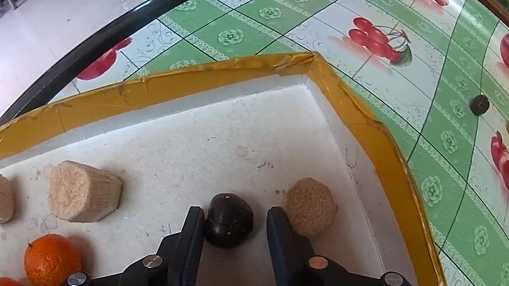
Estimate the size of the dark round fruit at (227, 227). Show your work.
Physical span ≈ 2.6 cm
Edges: (222, 248), (237, 195)
Span in the image = √((237 − 222)² + (248 − 195)²) = 55 px
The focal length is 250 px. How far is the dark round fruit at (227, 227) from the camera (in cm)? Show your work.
Depth = focal length × physical span / span in the image = 250 × 2.6 / 55 = 11.8 cm
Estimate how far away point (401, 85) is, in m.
0.17
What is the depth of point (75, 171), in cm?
10.7
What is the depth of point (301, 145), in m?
0.15
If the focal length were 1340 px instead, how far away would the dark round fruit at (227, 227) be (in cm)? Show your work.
Depth = focal length × physical span / span in the image = 1340 × 2.6 / 55 = 63.3 cm
